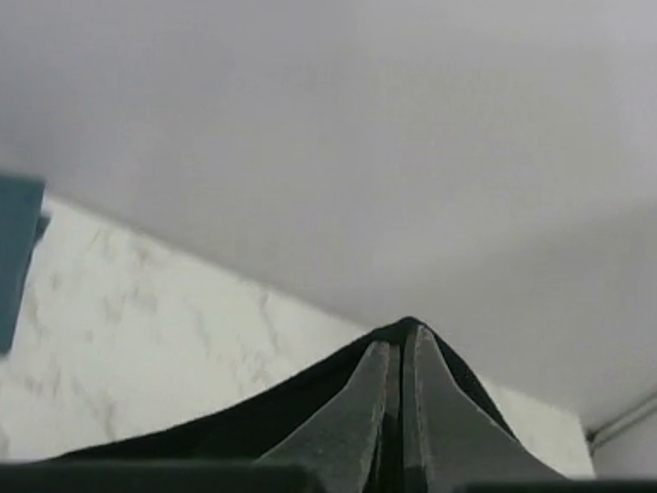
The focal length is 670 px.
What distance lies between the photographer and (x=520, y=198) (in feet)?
2.67

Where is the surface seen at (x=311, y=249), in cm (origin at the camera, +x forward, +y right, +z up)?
(87.8, -2.0, -0.5)

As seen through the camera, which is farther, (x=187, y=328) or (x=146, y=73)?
(x=187, y=328)

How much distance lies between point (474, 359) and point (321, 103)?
504 mm

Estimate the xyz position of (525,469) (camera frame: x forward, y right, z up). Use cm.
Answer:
(7.4, 2.2, -2.5)

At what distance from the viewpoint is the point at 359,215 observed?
837 mm

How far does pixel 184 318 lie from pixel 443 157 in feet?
1.17

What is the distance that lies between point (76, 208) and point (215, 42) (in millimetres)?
281

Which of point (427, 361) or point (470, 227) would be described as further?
point (470, 227)

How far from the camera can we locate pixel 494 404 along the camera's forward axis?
1.01 m

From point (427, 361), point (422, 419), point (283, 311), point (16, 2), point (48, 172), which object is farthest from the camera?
point (283, 311)

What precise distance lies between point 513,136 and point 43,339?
541mm

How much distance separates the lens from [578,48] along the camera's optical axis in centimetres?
67.7

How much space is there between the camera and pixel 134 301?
0.79 meters

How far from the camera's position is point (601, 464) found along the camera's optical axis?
3.718ft

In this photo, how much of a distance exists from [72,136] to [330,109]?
11.13 inches

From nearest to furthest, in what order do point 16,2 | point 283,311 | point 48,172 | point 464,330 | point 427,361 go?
point 427,361
point 16,2
point 48,172
point 283,311
point 464,330

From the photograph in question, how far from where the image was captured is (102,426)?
0.67 meters

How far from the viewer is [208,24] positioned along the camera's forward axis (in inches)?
26.62

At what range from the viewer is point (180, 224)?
0.85 meters

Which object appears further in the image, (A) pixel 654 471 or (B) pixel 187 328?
(A) pixel 654 471

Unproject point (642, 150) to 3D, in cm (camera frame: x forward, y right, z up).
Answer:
(76.0, 37.1, 11.4)

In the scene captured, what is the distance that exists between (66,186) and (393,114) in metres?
0.39
